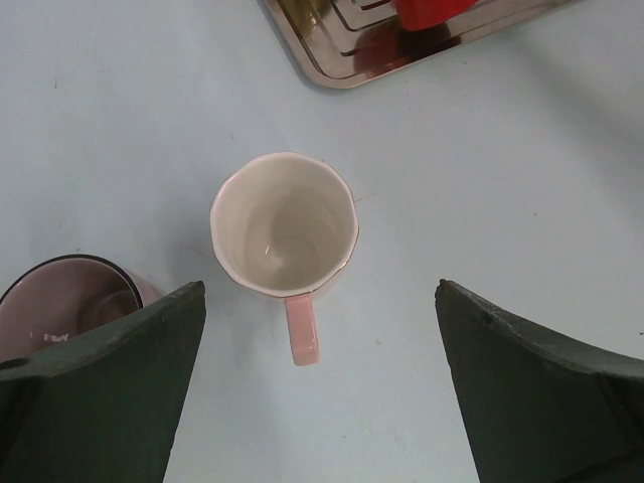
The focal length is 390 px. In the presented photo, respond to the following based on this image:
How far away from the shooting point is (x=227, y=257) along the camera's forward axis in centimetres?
21.8

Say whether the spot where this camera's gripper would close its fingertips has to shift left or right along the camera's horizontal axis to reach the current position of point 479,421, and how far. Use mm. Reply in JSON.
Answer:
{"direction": "right", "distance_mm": 45}

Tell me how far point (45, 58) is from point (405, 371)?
1.421ft

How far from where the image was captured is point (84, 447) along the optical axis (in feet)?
0.25

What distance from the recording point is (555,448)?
0.239 feet

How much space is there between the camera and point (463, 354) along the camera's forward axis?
4.71 inches

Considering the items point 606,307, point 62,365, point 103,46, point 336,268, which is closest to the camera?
point 62,365

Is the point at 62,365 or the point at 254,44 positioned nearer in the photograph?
the point at 62,365

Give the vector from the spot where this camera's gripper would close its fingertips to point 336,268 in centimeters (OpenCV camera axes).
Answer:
(0.8, -0.5, 6.1)

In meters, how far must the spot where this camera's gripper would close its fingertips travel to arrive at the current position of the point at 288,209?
0.14

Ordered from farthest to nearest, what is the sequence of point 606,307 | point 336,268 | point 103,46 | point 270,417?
point 103,46 → point 606,307 → point 270,417 → point 336,268

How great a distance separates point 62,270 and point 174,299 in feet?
0.53

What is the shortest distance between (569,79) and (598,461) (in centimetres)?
42.6

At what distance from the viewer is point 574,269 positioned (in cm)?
33.4

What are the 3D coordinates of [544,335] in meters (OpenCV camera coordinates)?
(0.051, 0.021, 0.091)

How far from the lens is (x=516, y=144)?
0.36m

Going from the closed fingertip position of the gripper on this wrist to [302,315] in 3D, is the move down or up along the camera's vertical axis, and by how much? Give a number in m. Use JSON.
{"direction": "down", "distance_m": 0.021}

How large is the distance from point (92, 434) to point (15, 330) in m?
0.21

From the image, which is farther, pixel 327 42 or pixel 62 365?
pixel 327 42

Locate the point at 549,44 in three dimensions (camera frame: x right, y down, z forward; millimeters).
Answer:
(229, -204, 398)

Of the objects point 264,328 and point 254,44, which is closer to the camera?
point 264,328

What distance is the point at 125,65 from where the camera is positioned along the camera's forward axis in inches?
14.61

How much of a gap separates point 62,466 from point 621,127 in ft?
1.56

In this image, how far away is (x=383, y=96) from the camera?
37.3 cm

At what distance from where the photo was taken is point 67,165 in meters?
0.34

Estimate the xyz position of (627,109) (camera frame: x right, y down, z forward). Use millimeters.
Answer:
(295, -132, 380)
